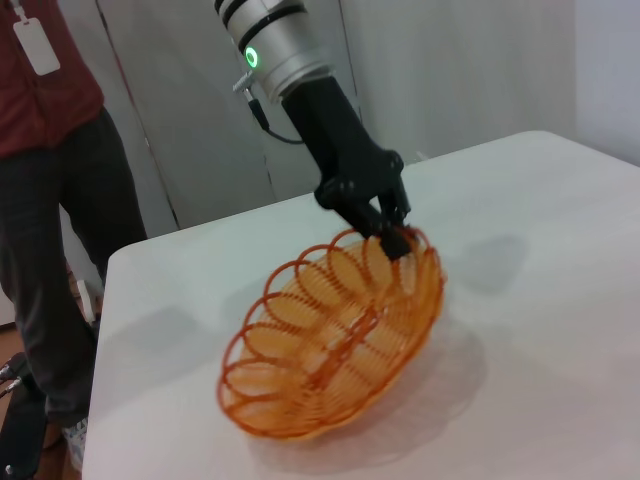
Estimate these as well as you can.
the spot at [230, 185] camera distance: 7.1 ft
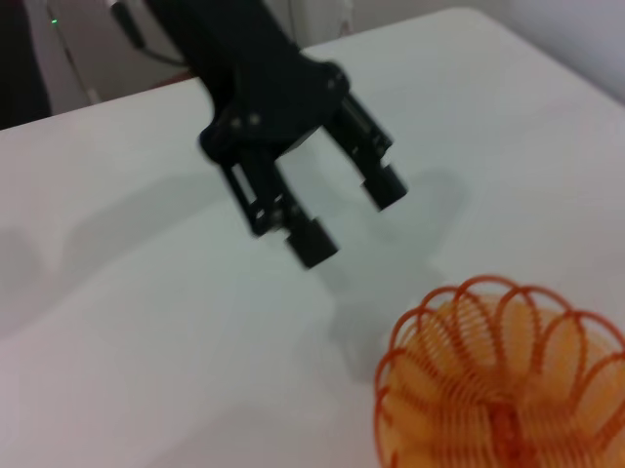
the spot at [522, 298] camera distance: 1.1 ft
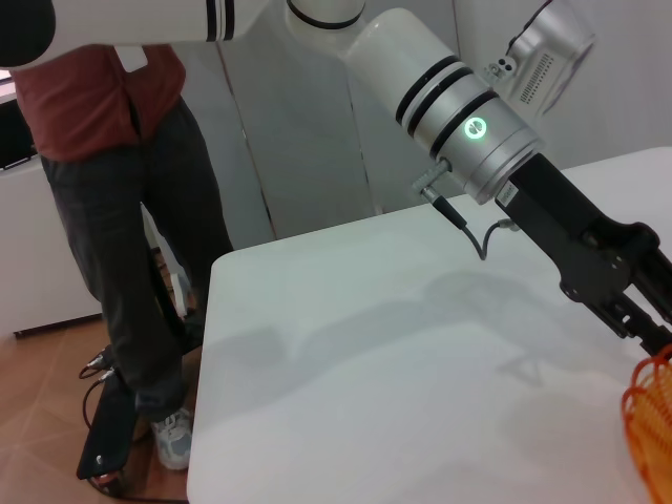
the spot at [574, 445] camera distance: 1.4 ft
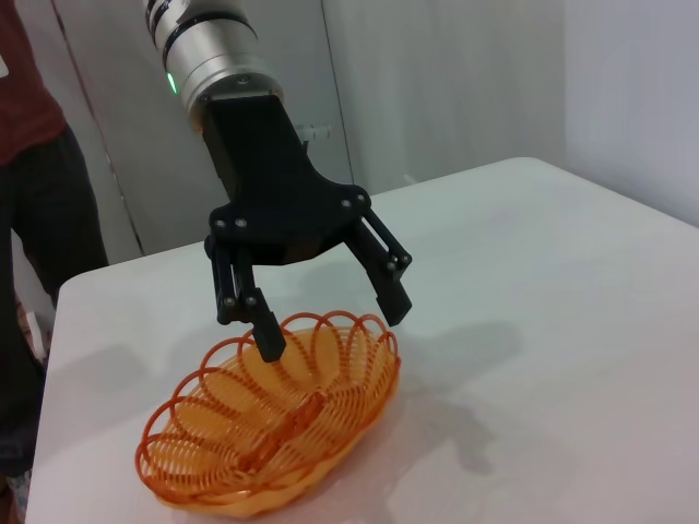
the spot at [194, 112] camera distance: 1.3 ft
